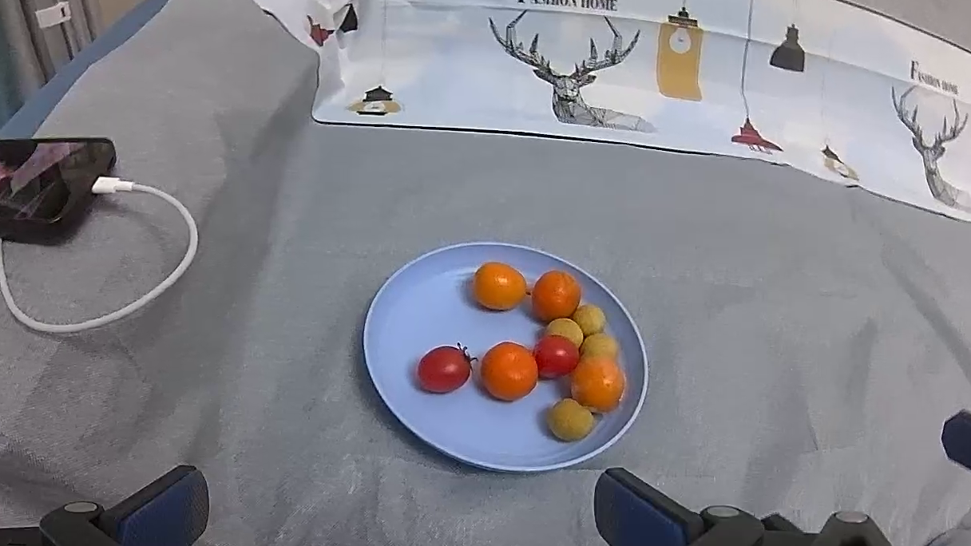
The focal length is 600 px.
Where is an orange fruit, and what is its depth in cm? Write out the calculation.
Pixel: (509, 369)
Edges: (509, 342), (509, 401)
Size in pixels = 401 − 342 = 59 px
Real size ≈ 3.8 cm
Depth = focal length × real size / size in pixels = 600 × 3.8 / 59 = 38.6 cm
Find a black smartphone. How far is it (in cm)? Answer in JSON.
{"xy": [12, 190], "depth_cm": 25.9}
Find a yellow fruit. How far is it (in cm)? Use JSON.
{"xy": [571, 421], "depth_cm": 36.1}
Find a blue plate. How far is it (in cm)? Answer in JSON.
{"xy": [424, 309], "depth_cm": 42.8}
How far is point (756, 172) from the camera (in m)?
0.585
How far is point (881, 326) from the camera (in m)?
0.438
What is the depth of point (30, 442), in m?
0.208
